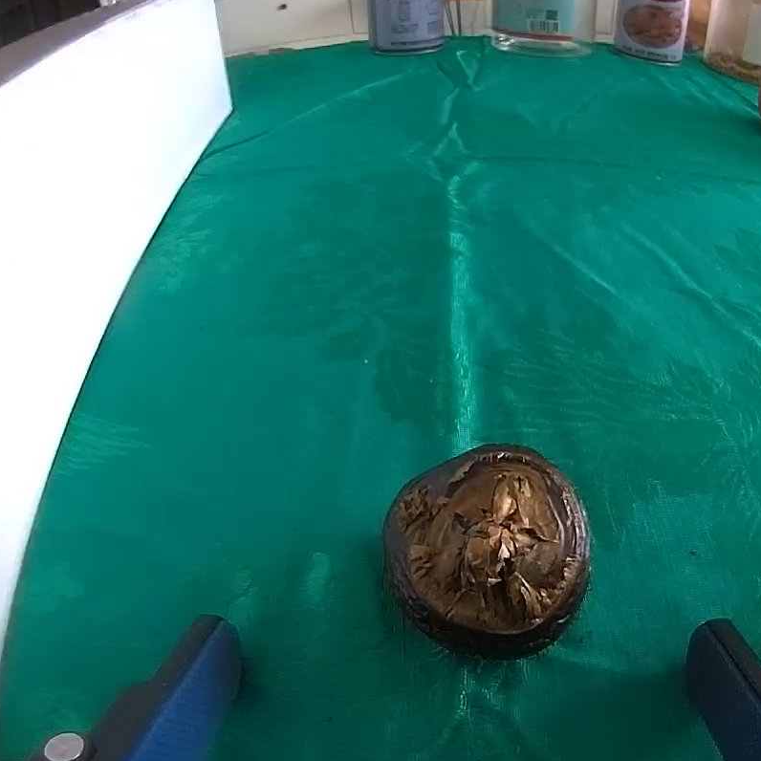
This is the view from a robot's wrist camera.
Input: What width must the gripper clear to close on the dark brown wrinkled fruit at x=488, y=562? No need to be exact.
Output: 4 centimetres
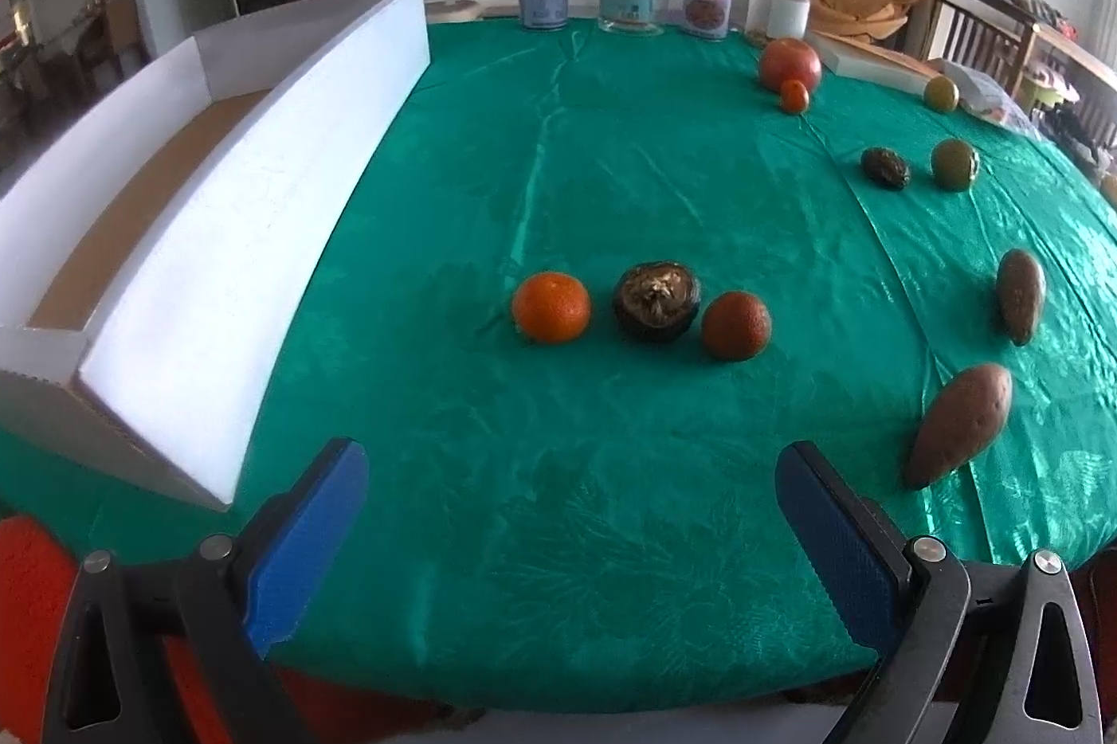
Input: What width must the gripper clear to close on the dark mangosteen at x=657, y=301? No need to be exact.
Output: 4 centimetres
